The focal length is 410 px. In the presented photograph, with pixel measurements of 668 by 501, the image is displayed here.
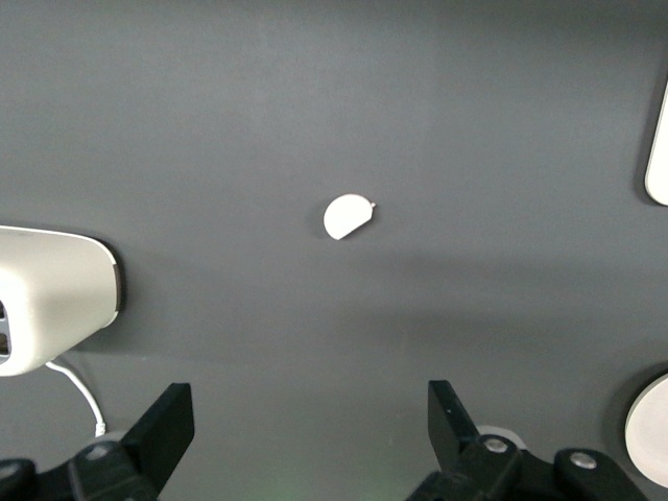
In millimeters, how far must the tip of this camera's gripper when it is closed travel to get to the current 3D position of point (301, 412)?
474

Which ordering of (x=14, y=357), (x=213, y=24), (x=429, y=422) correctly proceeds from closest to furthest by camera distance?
(x=429, y=422) → (x=14, y=357) → (x=213, y=24)

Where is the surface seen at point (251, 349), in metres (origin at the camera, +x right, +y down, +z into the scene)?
(-0.124, 0.136, 0.582)

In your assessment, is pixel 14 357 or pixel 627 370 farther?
pixel 627 370

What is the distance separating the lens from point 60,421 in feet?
2.084

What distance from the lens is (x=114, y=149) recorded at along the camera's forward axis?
1.719 feet

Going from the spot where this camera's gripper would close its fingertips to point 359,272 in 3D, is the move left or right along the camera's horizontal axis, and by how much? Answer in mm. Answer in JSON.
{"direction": "right", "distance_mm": 40}

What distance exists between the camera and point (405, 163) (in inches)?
19.88

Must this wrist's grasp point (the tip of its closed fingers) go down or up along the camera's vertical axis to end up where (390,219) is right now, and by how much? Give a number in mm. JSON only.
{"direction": "up", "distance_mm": 108}

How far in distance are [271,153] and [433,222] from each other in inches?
8.84

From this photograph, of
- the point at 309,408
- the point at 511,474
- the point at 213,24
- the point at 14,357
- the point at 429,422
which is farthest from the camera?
the point at 309,408

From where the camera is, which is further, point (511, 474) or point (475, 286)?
point (475, 286)

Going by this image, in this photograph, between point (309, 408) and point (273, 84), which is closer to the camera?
point (273, 84)

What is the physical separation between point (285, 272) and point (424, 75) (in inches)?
11.93

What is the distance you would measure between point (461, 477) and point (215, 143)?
0.501 m

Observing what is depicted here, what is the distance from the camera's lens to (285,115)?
50.0 cm

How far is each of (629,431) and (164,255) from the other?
683 mm

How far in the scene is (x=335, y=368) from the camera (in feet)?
1.907

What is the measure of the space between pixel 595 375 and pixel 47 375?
2.646 ft

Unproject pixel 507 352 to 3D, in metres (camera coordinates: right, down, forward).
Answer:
(0.236, 0.135, 0.558)

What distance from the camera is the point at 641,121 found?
475mm

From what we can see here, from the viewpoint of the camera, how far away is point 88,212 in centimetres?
54.7

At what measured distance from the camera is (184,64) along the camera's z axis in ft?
1.617

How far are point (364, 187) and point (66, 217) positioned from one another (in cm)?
41.0

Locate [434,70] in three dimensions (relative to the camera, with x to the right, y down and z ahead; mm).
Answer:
(115, -219, 476)

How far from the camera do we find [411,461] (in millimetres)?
612

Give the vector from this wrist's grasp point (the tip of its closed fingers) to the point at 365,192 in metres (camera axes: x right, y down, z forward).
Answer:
(0.047, -0.142, 0.353)
